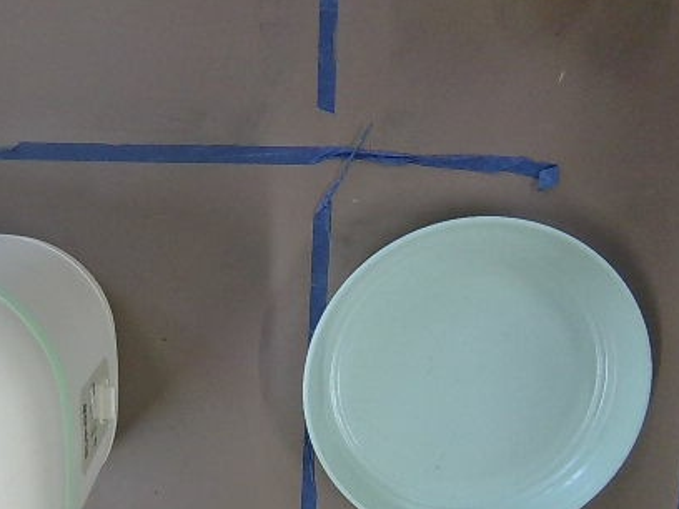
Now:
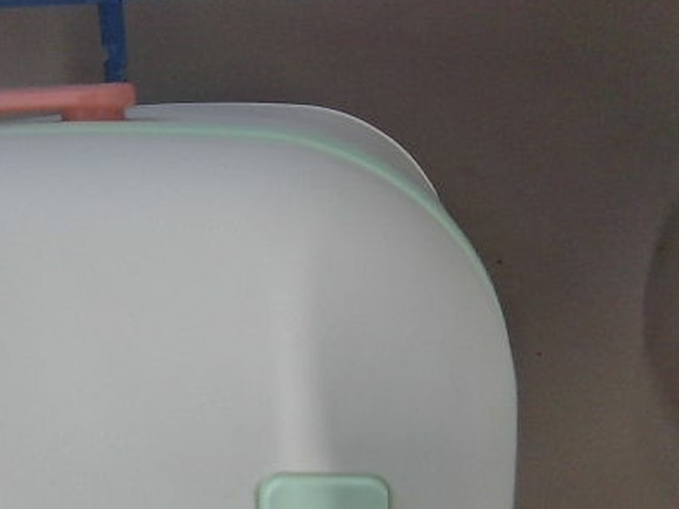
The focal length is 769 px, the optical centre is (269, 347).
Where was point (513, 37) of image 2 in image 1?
[160, 197]
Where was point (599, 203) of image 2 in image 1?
[223, 303]
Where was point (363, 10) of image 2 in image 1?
[65, 175]
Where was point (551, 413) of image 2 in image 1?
[207, 443]
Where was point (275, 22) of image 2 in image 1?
[9, 179]
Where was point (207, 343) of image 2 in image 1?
out of view
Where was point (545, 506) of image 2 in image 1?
out of view
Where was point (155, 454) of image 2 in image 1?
out of view
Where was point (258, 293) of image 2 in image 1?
out of view
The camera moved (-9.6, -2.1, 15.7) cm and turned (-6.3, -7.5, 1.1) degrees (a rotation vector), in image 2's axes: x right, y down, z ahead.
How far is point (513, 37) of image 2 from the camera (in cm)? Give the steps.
Same point in image 1: (160, 197)
Lens distortion: small
Without the rotation = (160, 197) rotated by (6.3, 7.5, -1.1) degrees = (256, 110)
Shift in x = 256 - 513 = -257 px
Pixels from centre = 256 - 269 = -13 px
Depth = (focal length * move right - pixels from centre * move ahead) / shift = (769 * (-9.6) - (-13) * 15.7) / (-257) = (-7382.4 - (-204.1)) / (-257) = -7178.3 / (-257) = 27.9 cm
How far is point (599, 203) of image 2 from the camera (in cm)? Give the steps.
Same point in image 1: (223, 303)
Lens distortion: small
Without the rotation = (223, 303) rotated by (6.3, 7.5, -1.1) degrees = (322, 217)
Shift in x = 322 - 599 = -277 px
Pixels from centre = 322 - 269 = 53 px
Depth = (focal length * move right - pixels from centre * move ahead) / shift = (769 * (-9.6) - 53 * 15.7) / (-277) = (-7382.4 - 832.1) / (-277) = -8214.5 / (-277) = 29.7 cm
